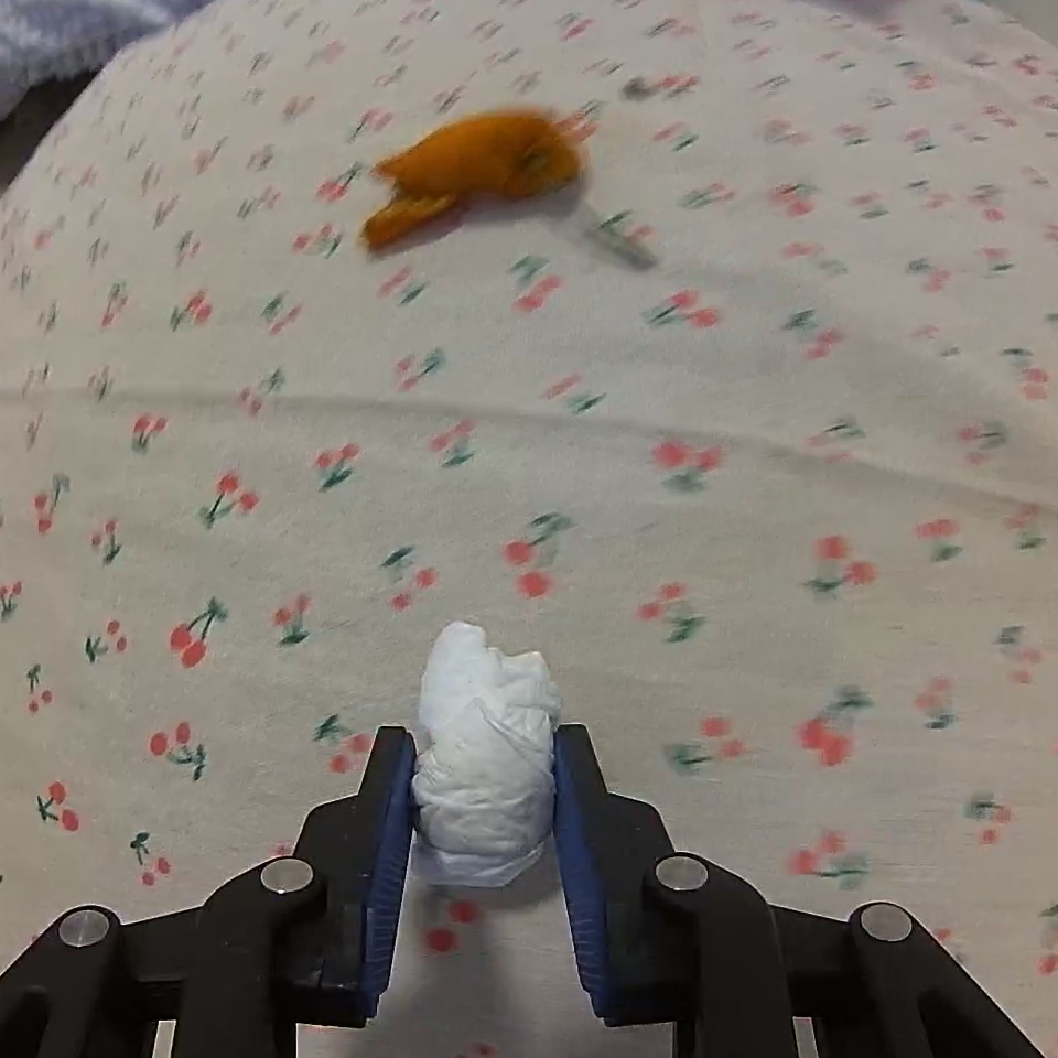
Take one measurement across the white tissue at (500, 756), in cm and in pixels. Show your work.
Real size ≈ 2.2 cm
Edges: (419, 750), (551, 760)
Apparent size = √((551 - 419)² + (760 - 750)²) = 132 px
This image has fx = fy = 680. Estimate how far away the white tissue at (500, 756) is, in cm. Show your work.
Distance from the camera = focal length × real size / apparent size = 680 × 2.2 / 132 = 11.3 cm
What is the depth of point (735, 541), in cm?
14.6
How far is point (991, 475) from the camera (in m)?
0.141
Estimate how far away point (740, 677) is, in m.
0.138
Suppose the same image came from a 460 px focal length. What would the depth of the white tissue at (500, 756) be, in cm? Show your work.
Distance from the camera = focal length × real size / apparent size = 460 × 2.2 / 132 = 7.7 cm
